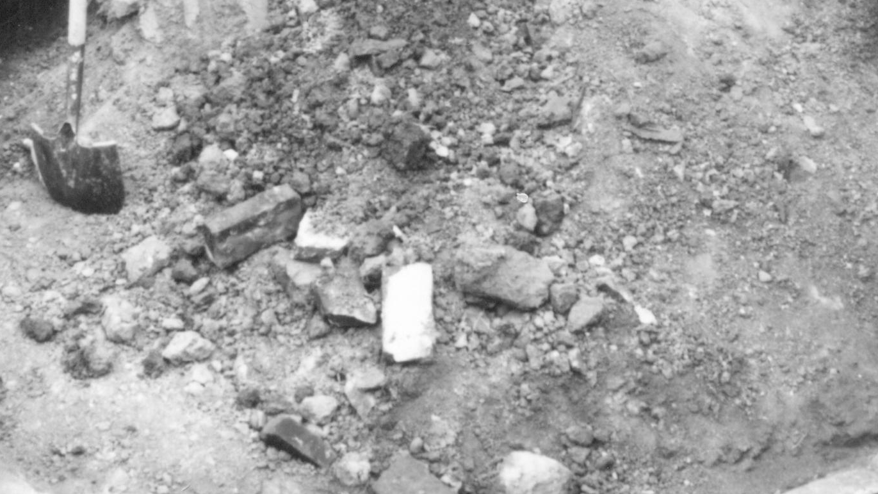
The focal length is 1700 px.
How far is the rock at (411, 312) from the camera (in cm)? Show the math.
Opposite edges: (406, 264), (409, 363)
Real size ≈ 28.8 cm
Apparent size = √((409 − 406)² + (363 − 264)²) = 99 px
Distance from the camera = focal length × real size / apparent size = 1700 × 28.8 / 99 = 494.5 cm
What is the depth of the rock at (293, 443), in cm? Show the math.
Opposite edges: (264, 424), (333, 456)
Real size ≈ 21.9 cm
Apparent size = √((333 − 264)² + (456 − 424)²) = 76 px
Distance from the camera = focal length × real size / apparent size = 1700 × 21.9 / 76 = 489.9 cm
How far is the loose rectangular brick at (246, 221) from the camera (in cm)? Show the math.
Opposite edges: (206, 249), (302, 201)
Real size ≈ 33.4 cm
Apparent size = √((302 − 206)² + (249 − 201)²) = 107 px
Distance from the camera = focal length × real size / apparent size = 1700 × 33.4 / 107 = 530.7 cm
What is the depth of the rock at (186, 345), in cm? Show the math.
Opposite edges: (159, 352), (212, 344)
Real size ≈ 16.2 cm
Apparent size = √((212 − 159)² + (352 − 344)²) = 54 px
Distance from the camera = focal length × real size / apparent size = 1700 × 16.2 / 54 = 510.0 cm
